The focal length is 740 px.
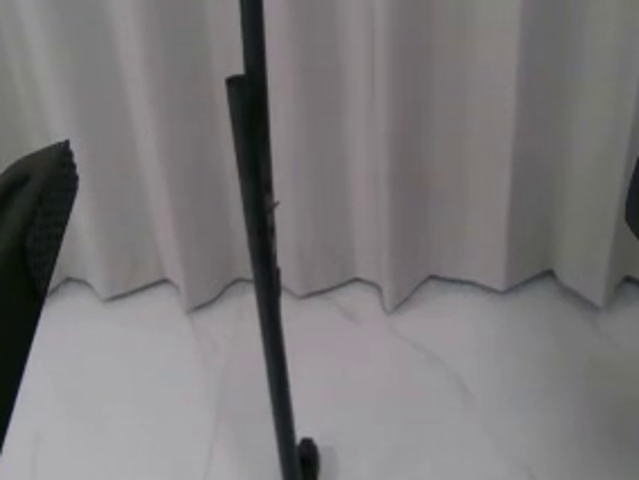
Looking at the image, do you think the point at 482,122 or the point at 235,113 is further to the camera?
the point at 482,122

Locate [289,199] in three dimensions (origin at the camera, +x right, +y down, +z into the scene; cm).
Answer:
(-6.3, -8.2, 145.8)

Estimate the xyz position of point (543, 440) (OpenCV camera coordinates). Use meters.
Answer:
(0.367, 0.328, 1.243)

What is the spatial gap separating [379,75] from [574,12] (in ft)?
1.15

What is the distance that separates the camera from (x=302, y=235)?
1.51 m

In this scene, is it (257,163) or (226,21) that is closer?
(257,163)

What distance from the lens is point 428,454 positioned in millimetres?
1228

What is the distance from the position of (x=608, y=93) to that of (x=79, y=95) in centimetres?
95.7

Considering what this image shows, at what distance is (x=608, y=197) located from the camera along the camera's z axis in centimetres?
137.0

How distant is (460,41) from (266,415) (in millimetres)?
745

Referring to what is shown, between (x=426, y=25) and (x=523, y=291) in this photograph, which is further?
(x=523, y=291)

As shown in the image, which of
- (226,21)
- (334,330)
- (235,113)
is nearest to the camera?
(235,113)

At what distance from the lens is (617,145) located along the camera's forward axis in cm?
131.9

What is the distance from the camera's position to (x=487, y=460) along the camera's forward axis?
1.21 metres

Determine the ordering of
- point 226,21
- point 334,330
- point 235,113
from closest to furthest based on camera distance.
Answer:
point 235,113 < point 226,21 < point 334,330

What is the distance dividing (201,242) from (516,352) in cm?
65.7

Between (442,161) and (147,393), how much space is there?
2.325 feet

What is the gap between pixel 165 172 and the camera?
1409 millimetres

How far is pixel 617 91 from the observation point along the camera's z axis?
127.1 cm

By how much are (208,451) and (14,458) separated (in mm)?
323

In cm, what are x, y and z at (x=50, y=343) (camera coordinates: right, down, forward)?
(-53.9, 20.6, 145.7)

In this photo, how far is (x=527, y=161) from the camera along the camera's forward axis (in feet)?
4.55

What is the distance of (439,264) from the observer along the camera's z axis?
62.18 inches
